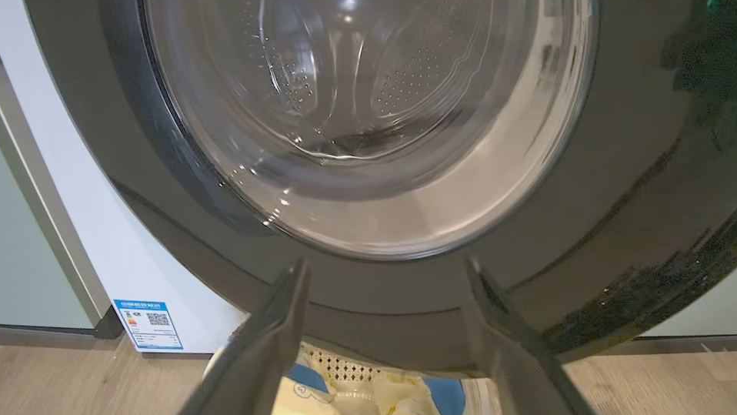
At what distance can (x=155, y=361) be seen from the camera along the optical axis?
60.0 centimetres

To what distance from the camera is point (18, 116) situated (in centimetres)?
36.5

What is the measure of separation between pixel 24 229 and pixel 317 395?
39.3 centimetres

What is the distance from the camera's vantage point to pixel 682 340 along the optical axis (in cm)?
68.0

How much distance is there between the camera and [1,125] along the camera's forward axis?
0.361 m

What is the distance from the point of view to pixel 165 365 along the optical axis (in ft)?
1.957

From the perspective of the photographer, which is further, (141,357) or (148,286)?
(141,357)

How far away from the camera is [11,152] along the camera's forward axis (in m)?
0.376

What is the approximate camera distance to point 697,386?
0.610m

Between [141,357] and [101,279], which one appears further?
[141,357]

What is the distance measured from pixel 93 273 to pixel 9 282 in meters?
0.102

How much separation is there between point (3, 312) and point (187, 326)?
25.0 cm

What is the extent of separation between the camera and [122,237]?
437 mm

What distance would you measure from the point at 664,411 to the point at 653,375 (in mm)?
70

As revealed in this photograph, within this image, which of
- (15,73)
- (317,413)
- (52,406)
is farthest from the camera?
(52,406)

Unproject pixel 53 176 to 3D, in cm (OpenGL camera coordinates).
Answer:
(-32.3, 3.2, -39.1)

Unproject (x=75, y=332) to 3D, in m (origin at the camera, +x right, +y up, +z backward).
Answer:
(-0.440, -0.188, -0.570)
